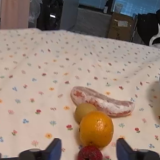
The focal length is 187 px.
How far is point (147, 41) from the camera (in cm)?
112.5
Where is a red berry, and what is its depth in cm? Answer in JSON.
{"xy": [90, 158], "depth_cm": 16.7}
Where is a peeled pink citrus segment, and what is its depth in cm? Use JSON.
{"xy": [103, 103], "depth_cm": 23.1}
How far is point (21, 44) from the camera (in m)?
0.37
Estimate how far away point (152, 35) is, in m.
1.10
